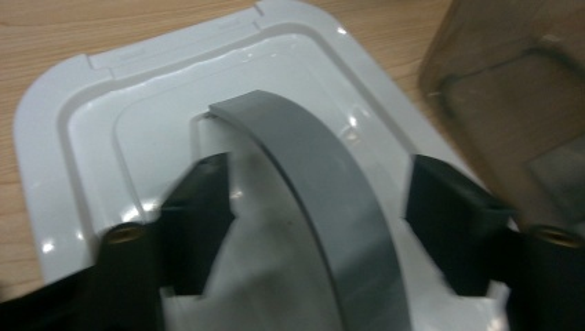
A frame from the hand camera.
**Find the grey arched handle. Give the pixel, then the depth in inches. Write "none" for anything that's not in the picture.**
column 311, row 157, 4 in

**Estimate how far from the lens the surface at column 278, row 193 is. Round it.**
About 5 in from the camera.

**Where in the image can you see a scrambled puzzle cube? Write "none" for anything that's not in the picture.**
none

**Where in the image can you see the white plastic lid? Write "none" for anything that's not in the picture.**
column 75, row 138

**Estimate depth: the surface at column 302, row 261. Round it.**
5 in or so.

